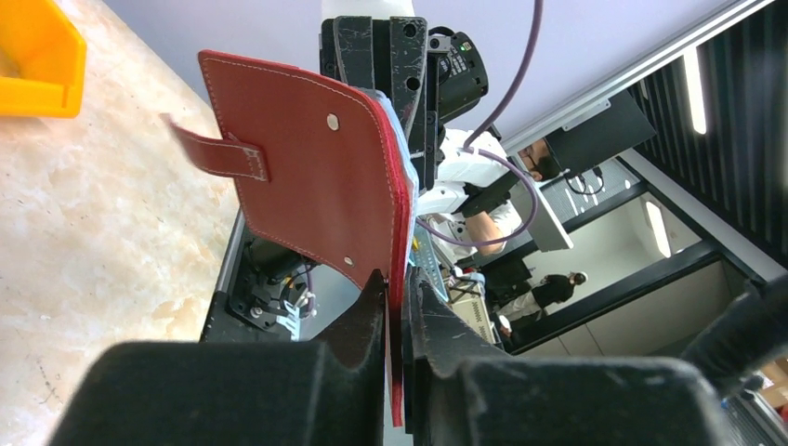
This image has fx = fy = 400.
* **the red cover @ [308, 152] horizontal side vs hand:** left
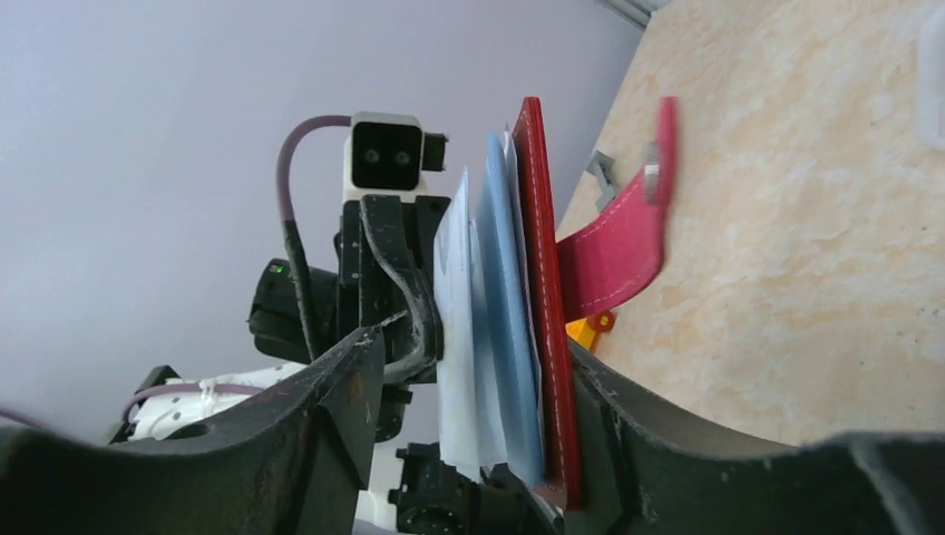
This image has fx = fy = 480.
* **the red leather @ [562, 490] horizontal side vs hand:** right
